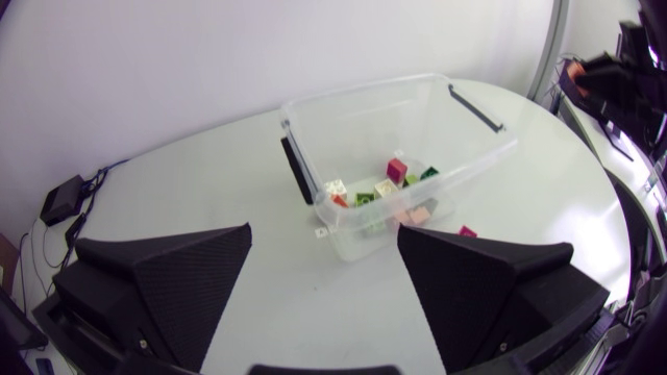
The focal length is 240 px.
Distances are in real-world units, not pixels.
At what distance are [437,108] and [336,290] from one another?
1.108ft

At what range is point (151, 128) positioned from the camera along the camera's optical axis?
508 mm

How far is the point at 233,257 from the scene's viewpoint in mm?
86

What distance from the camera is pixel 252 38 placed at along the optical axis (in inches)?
18.34

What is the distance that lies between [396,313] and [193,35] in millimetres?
645

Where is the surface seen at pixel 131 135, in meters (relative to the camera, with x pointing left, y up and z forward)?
(0.530, 0.094, 0.490)

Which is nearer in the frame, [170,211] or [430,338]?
[430,338]

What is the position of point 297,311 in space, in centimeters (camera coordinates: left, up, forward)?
(3.6, -19.4, 28.0)

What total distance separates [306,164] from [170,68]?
0.465m

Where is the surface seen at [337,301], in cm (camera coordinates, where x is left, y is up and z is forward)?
(-1.8, -18.0, 28.8)

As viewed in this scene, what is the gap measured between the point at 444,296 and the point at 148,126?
690 mm

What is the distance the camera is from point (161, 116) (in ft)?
1.635

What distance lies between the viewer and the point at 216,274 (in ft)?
0.234

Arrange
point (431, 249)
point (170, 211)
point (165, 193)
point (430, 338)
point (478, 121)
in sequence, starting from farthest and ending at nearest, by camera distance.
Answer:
point (165, 193), point (170, 211), point (478, 121), point (430, 338), point (431, 249)

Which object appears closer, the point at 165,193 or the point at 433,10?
the point at 165,193

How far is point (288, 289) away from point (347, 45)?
0.571m

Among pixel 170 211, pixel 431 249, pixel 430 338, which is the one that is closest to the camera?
pixel 431 249

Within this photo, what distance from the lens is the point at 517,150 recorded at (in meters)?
0.466

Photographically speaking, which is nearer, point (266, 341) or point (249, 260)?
point (266, 341)

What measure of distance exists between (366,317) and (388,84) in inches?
13.09

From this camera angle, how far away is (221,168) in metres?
0.472

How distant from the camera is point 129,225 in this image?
1.229 ft

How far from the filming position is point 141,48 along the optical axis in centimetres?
36.4
